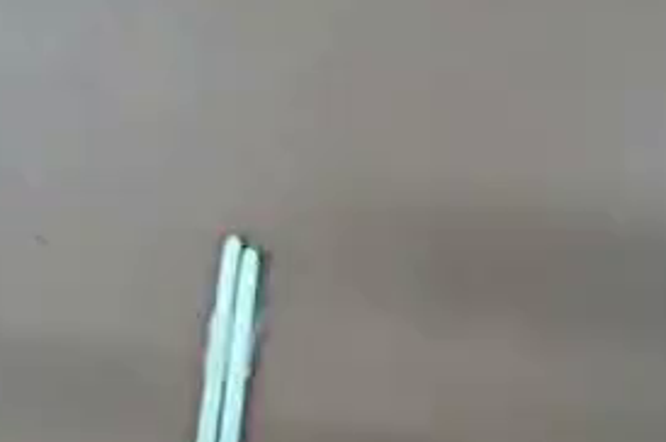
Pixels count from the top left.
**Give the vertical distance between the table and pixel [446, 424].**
0.0 centimetres

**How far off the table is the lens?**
27.2 centimetres

